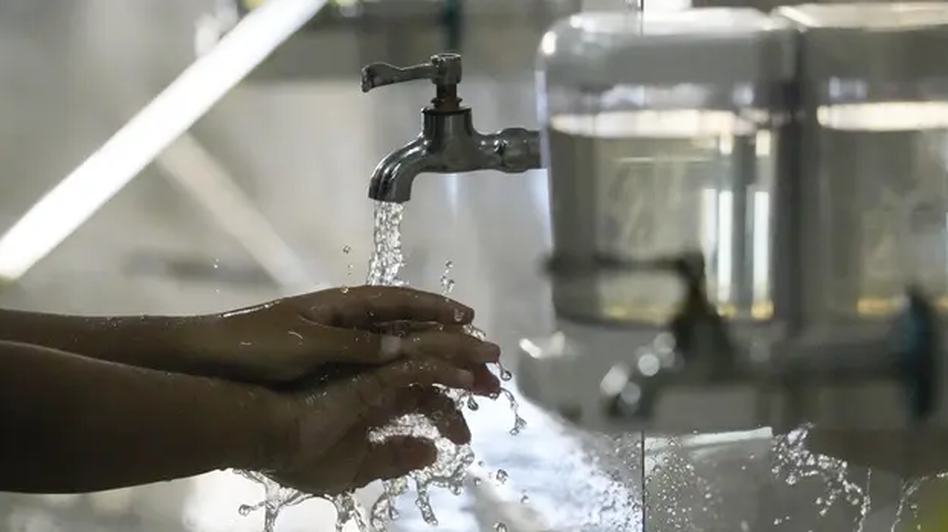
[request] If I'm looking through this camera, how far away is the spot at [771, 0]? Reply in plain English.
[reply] Relative to the camera, the spot at [771, 0] sits at a depth of 110.4 centimeters.
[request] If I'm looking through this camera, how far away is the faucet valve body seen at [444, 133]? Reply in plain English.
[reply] Relative to the camera, the faucet valve body seen at [444, 133] sits at a depth of 119.5 centimeters.
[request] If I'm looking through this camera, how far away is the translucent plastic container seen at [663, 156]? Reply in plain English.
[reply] Relative to the camera, the translucent plastic container seen at [663, 156] sits at a depth of 117.0 centimeters.
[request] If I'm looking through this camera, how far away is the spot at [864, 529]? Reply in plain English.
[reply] Relative to the camera, the spot at [864, 529] sits at a depth of 115.1 centimeters.
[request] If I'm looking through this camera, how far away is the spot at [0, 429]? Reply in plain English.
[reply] Relative to the camera, the spot at [0, 429] sits at a depth of 115.5 centimeters.
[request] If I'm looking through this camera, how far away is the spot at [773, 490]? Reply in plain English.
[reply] Relative to the camera, the spot at [773, 490] sits at a depth of 116.0 centimeters.
